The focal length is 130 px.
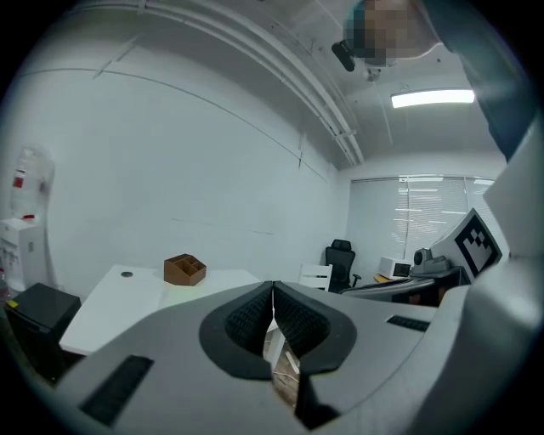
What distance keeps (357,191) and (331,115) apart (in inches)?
59.23

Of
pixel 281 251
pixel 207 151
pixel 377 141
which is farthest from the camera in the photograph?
pixel 377 141

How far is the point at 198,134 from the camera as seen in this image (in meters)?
0.86

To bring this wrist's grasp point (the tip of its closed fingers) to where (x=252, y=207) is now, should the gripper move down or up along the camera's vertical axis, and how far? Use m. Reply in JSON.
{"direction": "up", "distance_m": 0.157}

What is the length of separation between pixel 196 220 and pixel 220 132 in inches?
31.28

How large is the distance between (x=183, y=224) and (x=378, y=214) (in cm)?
278.1

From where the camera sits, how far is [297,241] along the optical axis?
1749mm

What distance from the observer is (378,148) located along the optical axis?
6.533ft

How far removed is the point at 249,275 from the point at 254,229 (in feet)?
1.62

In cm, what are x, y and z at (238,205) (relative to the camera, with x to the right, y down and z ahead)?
(-31.0, -12.0, 116.0)

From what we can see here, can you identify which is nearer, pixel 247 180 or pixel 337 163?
pixel 247 180

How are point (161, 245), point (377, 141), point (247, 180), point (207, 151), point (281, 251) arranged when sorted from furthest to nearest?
point (377, 141) → point (281, 251) → point (247, 180) → point (207, 151) → point (161, 245)

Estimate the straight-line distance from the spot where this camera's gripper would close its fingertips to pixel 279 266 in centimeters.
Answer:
154.7

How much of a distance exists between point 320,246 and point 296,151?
1629mm

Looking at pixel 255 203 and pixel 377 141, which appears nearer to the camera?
pixel 255 203

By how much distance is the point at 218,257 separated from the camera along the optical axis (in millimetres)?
1053

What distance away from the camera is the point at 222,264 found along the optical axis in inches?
42.50

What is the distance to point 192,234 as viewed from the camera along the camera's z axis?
91.0 cm

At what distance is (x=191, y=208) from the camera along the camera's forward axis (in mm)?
896

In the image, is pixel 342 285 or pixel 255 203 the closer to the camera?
pixel 255 203

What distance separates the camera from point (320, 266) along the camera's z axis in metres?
1.21

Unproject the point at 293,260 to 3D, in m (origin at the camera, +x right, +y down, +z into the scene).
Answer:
(0.301, 0.591, 1.728)

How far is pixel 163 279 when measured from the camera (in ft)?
1.72

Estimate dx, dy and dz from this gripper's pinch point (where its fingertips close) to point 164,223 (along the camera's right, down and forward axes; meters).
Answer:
(-0.785, -0.012, 0.660)

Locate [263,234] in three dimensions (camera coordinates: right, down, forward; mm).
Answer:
(-96, 181, 1363)

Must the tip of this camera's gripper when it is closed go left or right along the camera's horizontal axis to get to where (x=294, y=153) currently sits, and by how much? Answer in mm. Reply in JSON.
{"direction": "right", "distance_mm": 298}

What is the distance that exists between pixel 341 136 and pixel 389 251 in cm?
204.7
